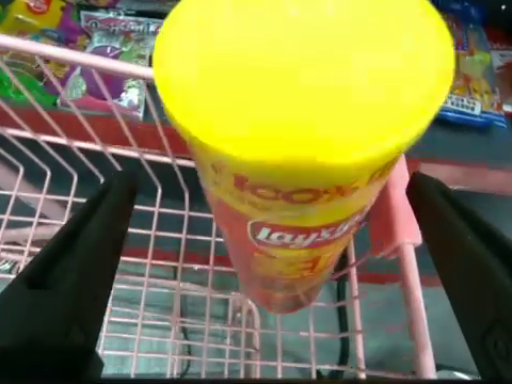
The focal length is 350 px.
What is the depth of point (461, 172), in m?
0.47
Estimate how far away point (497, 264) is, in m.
0.09
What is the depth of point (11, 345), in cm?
6.6
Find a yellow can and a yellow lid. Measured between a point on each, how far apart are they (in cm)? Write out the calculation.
Yellow can: at (273, 64), depth ≈ 8.6 cm
Yellow lid: at (366, 52), depth ≈ 8.6 cm
Gap across the image ≈ 2.3 cm
Depth gap = 8.6 − 8.6 = 0.0 cm
Total distance = √(gap across the image² + depth gap²) = √(2.3² + 0.0²) = 2.3 cm
